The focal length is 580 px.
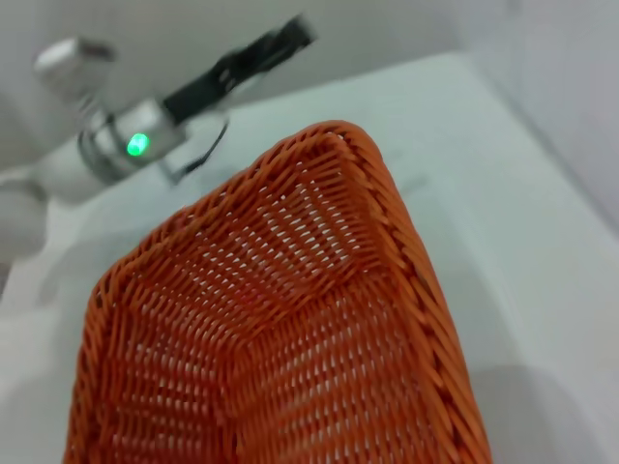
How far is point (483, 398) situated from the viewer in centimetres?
42.6

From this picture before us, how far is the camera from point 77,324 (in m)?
0.583

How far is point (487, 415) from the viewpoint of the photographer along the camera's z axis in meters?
0.416

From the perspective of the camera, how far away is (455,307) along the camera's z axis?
1.625 feet

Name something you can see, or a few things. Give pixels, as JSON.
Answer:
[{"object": "orange basket", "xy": [280, 329]}]

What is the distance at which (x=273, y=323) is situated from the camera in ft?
1.708
